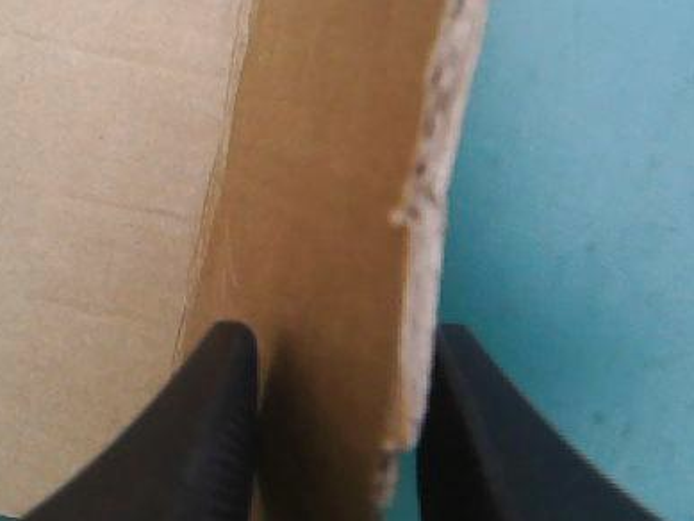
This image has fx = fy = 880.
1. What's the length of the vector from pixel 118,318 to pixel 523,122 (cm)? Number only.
9.0
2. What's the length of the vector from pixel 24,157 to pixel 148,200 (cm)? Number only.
2.7
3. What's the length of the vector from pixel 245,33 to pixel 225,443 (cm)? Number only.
9.9
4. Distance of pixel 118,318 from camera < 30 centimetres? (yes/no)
yes
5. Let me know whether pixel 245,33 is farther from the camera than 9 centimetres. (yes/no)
yes
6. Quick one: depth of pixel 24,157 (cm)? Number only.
17.9
